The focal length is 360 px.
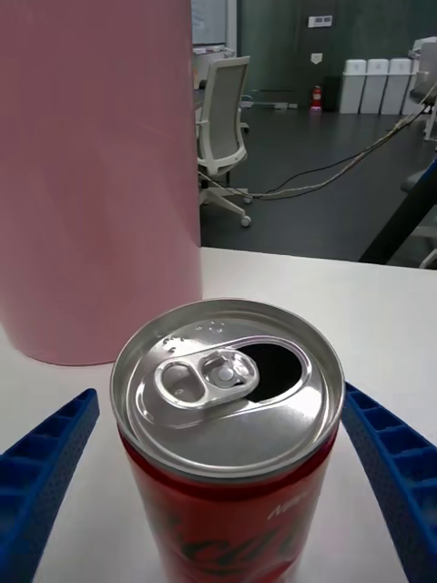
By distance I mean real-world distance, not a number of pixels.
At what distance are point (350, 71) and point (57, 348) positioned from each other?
21.604 ft

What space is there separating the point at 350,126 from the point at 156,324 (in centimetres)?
561.1

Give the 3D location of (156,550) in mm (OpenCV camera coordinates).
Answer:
(-23, 102, 140)

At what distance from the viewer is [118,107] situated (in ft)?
0.494

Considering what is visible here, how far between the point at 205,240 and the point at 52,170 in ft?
6.816

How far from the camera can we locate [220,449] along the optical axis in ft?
0.222

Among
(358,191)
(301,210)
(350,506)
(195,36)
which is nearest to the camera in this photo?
(350,506)

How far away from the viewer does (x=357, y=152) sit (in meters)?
3.800

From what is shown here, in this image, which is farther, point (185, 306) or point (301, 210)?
point (301, 210)

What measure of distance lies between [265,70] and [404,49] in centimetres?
208.6

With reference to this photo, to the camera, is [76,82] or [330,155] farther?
[330,155]

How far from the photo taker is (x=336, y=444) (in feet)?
0.575

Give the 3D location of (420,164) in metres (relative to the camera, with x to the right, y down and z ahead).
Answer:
(1.996, -1.267, 3.441)

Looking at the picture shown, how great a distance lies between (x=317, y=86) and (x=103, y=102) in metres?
6.729

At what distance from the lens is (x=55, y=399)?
203 mm

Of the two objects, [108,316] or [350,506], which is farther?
[108,316]

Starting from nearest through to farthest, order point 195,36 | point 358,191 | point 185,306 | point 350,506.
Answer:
point 185,306, point 350,506, point 358,191, point 195,36

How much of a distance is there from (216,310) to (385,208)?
286.4 cm

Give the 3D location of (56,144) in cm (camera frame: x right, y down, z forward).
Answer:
(-6.6, -6.2, 14.7)

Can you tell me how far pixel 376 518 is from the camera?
0.147m

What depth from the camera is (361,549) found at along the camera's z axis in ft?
0.455

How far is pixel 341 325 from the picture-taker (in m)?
0.247

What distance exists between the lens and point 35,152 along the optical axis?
0.147 metres
